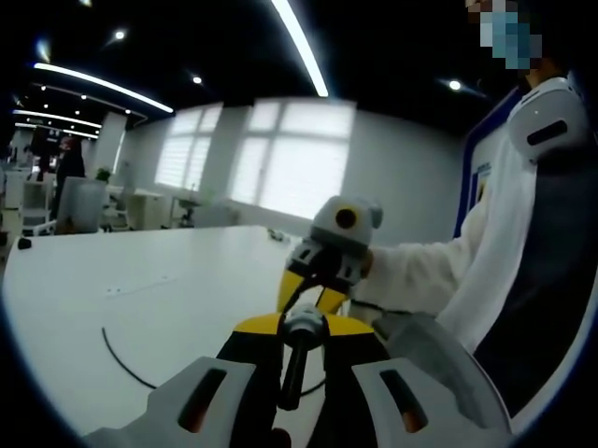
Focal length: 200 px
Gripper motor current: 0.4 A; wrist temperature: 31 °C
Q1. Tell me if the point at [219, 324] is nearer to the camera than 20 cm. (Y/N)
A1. N

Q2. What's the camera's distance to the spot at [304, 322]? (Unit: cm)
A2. Approximately 9 cm.

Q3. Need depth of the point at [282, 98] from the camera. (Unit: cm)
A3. It's 253 cm away.

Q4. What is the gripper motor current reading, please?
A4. It is 0.4 A.

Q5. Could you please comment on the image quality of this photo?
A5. The image is rather soft and blurry, with wide-angle distortion and overexposed windows.

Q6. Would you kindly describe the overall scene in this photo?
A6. The photo shows an indoor, office-like space with a large white table, bright windows and a dark ceiling with strip lights. Gripper jaws with yellow and black parts are in the foreground, and another similar gripper device is just beyond them. A person in a white garment stands on the right, and there are desks and chairs in the background on the left.

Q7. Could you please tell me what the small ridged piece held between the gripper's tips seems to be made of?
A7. It seems to be made of shiny, silvery metal.

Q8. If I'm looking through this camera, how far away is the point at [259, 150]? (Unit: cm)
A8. That's 265 cm.

